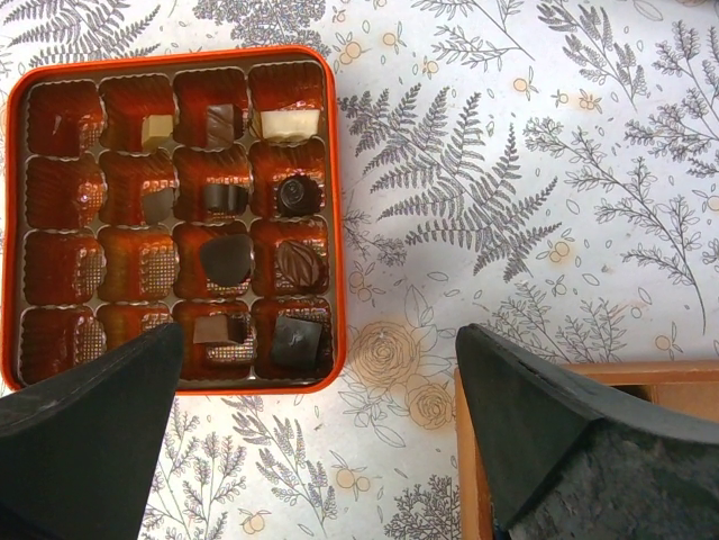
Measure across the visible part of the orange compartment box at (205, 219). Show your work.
Real size: about 18.5 cm
Endpoints: (7, 219), (340, 219)
Size in pixels = 340 - 7 = 333 px
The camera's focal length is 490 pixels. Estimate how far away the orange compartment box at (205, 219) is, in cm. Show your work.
Depth = focal length * real size / size in pixels = 490 * 18.5 / 333 = 27.2 cm
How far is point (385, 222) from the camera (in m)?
0.305
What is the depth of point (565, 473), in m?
0.084
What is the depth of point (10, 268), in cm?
26.6
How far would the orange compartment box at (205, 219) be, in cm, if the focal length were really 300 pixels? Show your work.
Depth = focal length * real size / size in pixels = 300 * 18.5 / 333 = 16.7 cm
